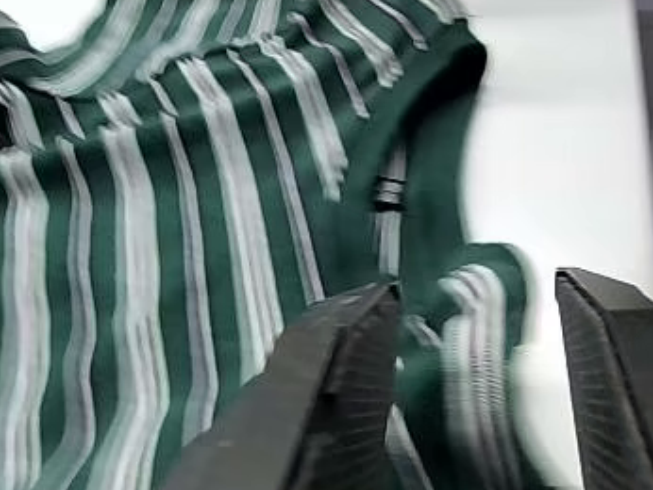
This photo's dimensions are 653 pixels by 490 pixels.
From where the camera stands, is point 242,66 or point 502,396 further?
point 242,66

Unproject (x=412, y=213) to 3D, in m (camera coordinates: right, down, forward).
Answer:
(0.033, -0.012, 0.218)

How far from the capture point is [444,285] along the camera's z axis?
19.1 centimetres

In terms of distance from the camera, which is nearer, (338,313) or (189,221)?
(338,313)

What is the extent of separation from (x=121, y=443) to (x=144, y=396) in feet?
0.052

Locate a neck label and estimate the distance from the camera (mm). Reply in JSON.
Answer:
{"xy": [387, 189], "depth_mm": 226}

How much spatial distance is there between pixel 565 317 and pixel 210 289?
0.158 meters

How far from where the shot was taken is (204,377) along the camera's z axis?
20.3cm

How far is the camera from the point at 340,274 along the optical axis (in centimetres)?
21.1

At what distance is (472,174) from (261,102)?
0.096 meters

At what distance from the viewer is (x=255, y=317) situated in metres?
0.210

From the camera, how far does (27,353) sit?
0.727 ft

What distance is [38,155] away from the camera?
0.268 m

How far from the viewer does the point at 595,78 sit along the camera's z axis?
9.13 inches

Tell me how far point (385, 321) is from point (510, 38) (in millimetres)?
213

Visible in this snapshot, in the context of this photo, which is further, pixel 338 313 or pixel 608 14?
pixel 608 14

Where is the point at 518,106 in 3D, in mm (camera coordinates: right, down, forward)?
(80, -59, 233)

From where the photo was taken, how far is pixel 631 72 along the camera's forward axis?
0.236m
